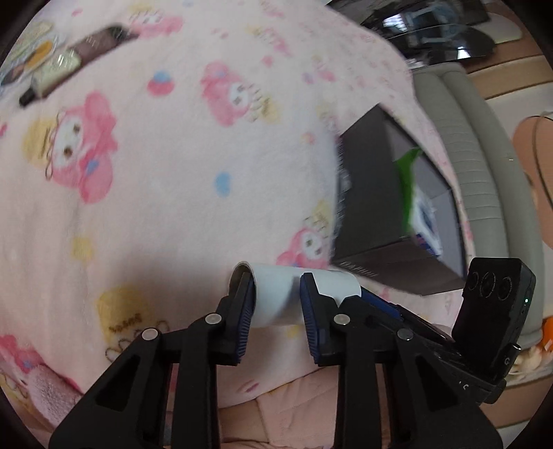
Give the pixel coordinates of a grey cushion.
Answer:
(467, 155)

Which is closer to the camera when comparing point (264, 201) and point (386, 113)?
point (264, 201)

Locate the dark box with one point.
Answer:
(380, 207)

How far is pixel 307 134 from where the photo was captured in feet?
0.807

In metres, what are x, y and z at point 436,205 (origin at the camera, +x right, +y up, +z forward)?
(0.386, 0.047, 0.399)

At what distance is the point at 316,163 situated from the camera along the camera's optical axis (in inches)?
9.57

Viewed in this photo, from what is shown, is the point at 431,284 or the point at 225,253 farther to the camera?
the point at 431,284

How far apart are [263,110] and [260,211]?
0.115m

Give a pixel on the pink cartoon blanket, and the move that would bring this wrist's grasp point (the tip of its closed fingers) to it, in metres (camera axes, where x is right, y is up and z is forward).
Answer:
(173, 173), offset (-0.073, 0.072, 0.007)

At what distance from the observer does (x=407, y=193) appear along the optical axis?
0.187m

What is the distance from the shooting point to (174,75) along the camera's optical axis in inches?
5.73

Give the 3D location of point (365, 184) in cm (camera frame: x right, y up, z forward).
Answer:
(11.0, 4.9, 24.0)

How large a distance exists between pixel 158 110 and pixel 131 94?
31 mm

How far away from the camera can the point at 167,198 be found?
0.434 feet

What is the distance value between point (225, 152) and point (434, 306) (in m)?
0.514

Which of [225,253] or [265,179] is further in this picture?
[265,179]

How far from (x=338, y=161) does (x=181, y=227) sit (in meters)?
0.248

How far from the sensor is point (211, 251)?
0.147 meters

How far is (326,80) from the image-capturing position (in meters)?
0.345

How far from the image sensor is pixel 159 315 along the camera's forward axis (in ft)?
0.376

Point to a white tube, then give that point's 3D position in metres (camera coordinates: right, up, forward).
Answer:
(277, 294), at (0.001, -0.039, 0.116)
